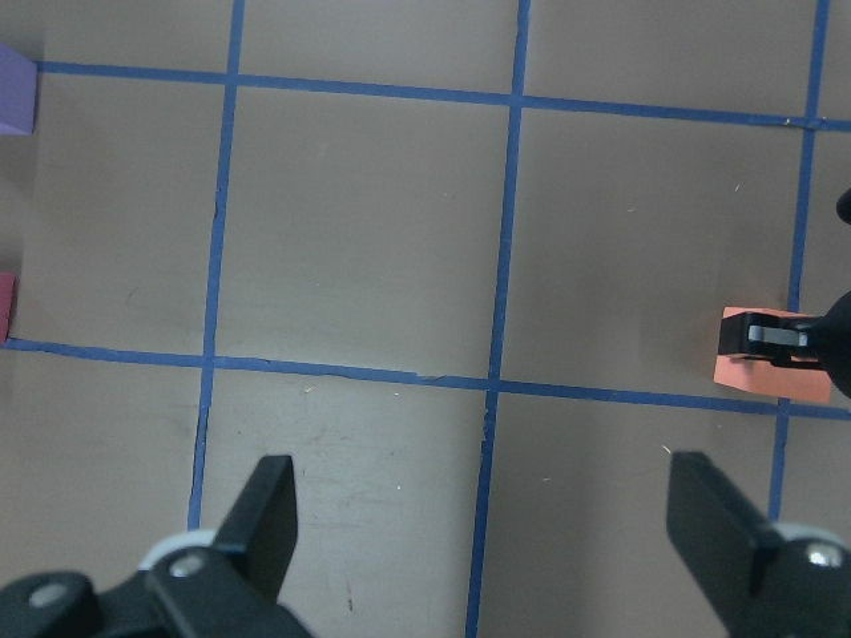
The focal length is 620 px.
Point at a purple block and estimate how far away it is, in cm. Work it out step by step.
Location: (16, 69)
Endpoints: (18, 55), (18, 134)
Span in pixels = 134 - 55 = 79 px
Real span ≈ 6.3 cm
Distance = focal length * real span / span in pixels = 620 * 6.3 / 79 = 49.4 cm
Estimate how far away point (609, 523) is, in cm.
51.5
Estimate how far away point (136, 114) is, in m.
0.520
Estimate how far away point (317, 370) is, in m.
0.518
